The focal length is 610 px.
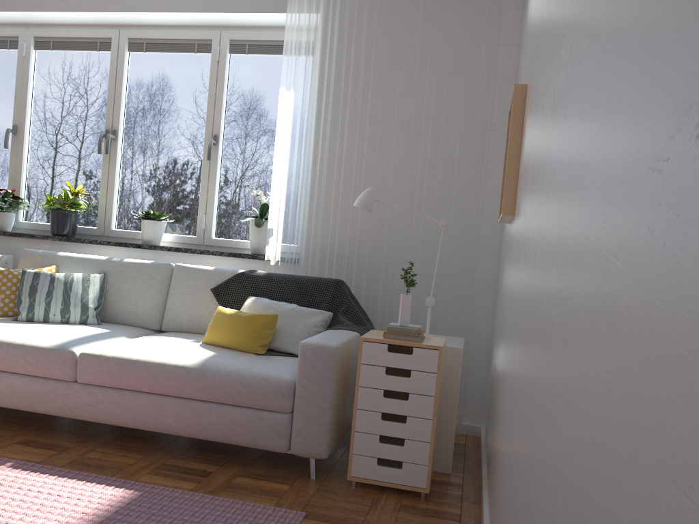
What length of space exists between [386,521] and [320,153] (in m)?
2.17

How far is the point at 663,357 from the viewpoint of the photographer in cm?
40

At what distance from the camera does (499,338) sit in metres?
2.72

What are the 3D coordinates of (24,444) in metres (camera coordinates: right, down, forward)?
(-1.47, 0.78, 2.73)

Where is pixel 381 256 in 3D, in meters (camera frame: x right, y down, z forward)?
(0.19, -0.09, 3.56)

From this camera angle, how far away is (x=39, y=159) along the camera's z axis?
442cm

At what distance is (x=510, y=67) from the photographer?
3484 mm

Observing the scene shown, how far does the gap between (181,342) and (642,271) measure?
283 centimetres

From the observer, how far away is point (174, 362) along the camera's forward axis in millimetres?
2721

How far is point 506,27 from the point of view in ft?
11.4

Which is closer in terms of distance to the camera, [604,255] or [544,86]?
[604,255]

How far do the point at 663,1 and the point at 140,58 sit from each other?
4.33 metres

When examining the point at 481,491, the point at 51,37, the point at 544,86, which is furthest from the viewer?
the point at 51,37

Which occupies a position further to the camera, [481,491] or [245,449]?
[245,449]

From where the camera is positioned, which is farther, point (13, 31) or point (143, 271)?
point (13, 31)

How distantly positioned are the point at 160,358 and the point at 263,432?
59 centimetres

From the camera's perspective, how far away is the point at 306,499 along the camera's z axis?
240 centimetres

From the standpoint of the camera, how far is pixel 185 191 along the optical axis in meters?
4.18

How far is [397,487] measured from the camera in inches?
99.4

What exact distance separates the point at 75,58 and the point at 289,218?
2.12 m

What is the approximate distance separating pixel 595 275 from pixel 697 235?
0.31 meters

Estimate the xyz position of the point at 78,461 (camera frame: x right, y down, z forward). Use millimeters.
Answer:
(-1159, 808, 2586)

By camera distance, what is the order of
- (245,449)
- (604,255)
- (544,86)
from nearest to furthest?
(604,255)
(544,86)
(245,449)
